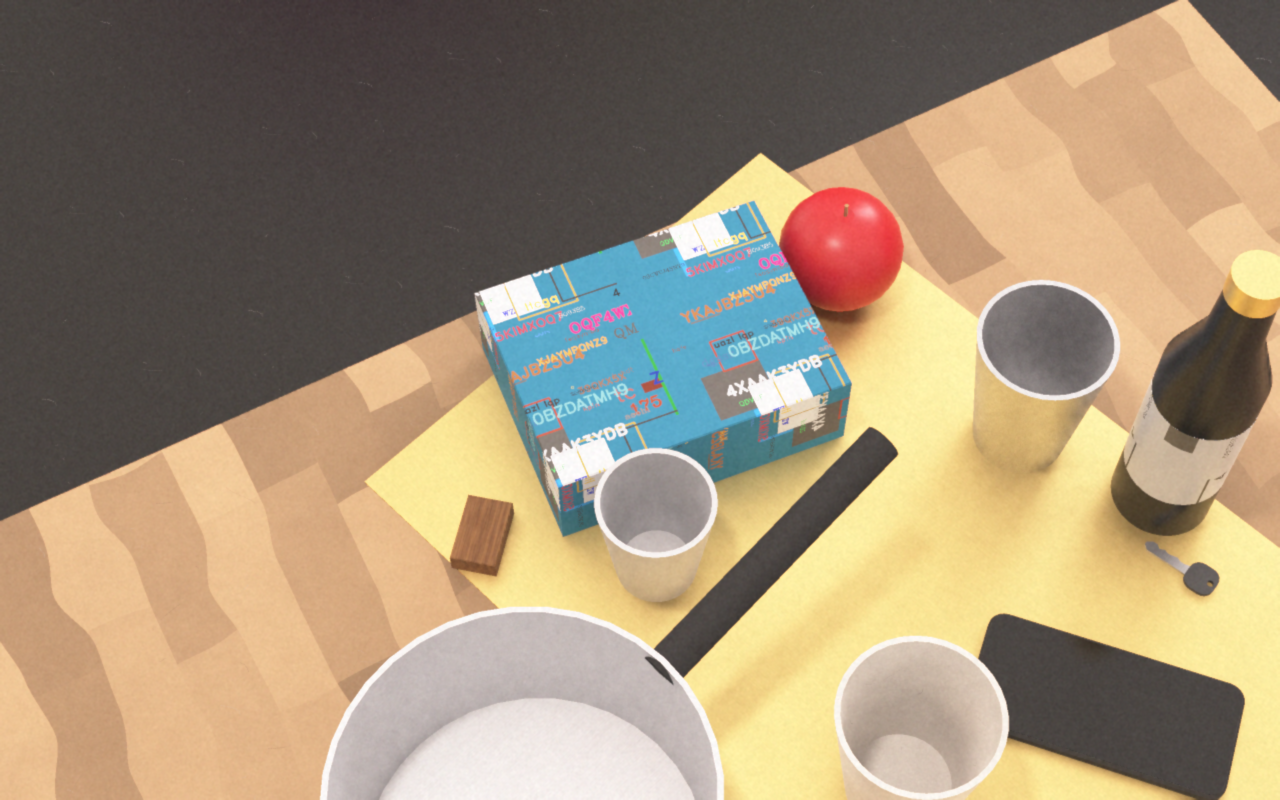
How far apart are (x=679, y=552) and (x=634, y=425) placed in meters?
0.10

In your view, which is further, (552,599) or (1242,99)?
(1242,99)

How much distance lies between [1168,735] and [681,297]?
377 millimetres

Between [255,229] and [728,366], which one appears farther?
[255,229]

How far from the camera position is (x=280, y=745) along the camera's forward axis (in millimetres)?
1102

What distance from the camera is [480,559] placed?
114.3cm

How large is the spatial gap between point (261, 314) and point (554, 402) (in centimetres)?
97.4

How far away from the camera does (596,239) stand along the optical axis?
6.856 ft

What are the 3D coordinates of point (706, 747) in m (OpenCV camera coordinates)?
(0.034, 0.177, 0.993)

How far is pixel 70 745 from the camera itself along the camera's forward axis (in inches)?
43.42

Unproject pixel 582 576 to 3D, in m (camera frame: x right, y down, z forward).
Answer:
(-0.034, 0.104, 1.152)

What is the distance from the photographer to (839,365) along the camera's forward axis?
3.773 ft

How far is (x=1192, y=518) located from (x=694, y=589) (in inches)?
11.64

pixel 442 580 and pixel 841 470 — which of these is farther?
pixel 442 580

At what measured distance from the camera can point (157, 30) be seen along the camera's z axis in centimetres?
224.7

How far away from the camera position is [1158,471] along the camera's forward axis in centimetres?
110.7

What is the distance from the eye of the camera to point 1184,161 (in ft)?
4.28
